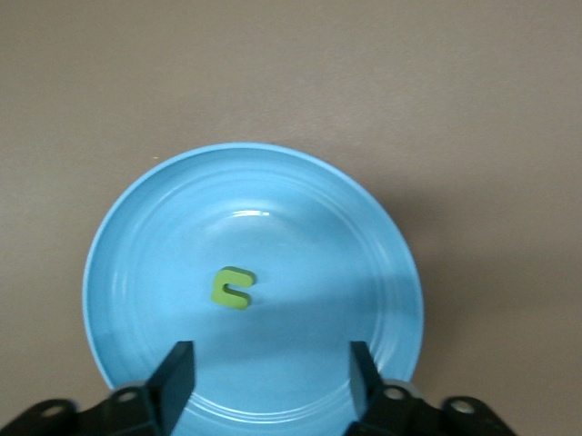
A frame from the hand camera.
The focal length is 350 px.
The spot at (145,411) or the spot at (407,88), which one's closer?
the spot at (145,411)
The spot at (161,408) or the spot at (448,198), which one's closer?
the spot at (161,408)
Judging from the image, how far is the blue plate at (317,236) from the spot at (486,231)?
9.8 centimeters
